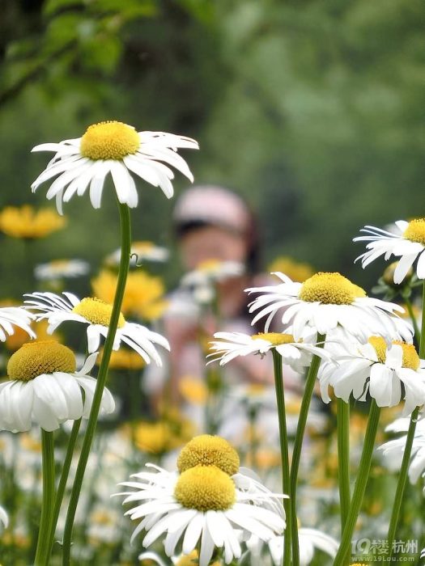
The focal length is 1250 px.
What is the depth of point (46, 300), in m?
0.485
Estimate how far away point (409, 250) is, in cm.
50.5
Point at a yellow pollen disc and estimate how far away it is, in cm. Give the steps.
Position in the image: (40, 360)
Opposite edges: (7, 365), (74, 355)
Apparent span = √((74 − 7)² + (365 − 355)²) = 68 px
Physical span ≈ 2.5 cm
Distance from the camera = focal length × physical span / apparent span = 1250 × 2.5 / 68 = 46.0 cm
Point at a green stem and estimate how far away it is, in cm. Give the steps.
Position in the image: (359, 486)
Opposite edges: (340, 565), (376, 402)
Apparent span = √((376 − 340)² + (565 − 402)²) = 167 px
Physical span ≈ 6.0 cm
Distance from the camera = focal length × physical span / apparent span = 1250 × 6.0 / 167 = 44.9 cm
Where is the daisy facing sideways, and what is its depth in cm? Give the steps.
Position in the image: (204, 503)
Opposite edges: (120, 493), (283, 513)
Apparent span = √((283 − 120)² + (513 − 493)²) = 164 px
Physical span ≈ 5.9 cm
Distance from the camera = focal length × physical span / apparent span = 1250 × 5.9 / 164 = 45.0 cm
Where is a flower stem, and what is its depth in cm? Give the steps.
Position in the image: (101, 380)
Opposite edges: (62, 564), (128, 208)
Apparent span = √((128 − 62)² + (564 − 208)²) = 362 px
Physical span ≈ 12.7 cm
Distance from the camera = focal length × physical span / apparent span = 1250 × 12.7 / 362 = 43.9 cm
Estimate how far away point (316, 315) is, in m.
0.474
